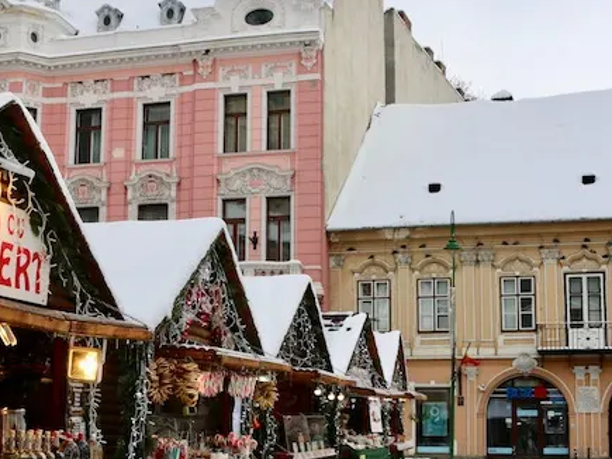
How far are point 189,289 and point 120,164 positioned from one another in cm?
2432

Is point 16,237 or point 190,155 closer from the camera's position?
point 16,237

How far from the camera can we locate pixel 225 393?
12.3m

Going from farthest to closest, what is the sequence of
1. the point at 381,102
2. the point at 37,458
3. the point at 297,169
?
the point at 381,102 > the point at 297,169 > the point at 37,458

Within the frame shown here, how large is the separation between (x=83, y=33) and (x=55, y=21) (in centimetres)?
164

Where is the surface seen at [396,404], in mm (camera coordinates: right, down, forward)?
(1993, 3879, 22613)

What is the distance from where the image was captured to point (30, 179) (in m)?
7.72

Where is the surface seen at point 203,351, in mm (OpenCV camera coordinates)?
(-1012, 1200, 9999)

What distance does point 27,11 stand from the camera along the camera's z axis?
33692 mm

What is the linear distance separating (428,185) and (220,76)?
8.28 metres

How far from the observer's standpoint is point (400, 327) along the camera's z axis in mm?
34887

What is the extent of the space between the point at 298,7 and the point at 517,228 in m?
10.2

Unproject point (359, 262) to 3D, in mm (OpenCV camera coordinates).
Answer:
(1817, 1134, 35049)

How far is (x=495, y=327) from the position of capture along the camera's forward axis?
34460 mm

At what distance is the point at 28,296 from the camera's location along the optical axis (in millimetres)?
7794

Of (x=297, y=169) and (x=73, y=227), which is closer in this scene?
(x=73, y=227)

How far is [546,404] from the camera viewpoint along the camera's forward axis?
34.4m

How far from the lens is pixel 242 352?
468 inches

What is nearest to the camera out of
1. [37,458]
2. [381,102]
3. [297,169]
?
[37,458]

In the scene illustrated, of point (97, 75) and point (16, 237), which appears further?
point (97, 75)

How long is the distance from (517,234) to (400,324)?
4897 millimetres

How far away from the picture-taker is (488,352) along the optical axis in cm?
3437

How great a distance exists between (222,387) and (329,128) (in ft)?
74.8
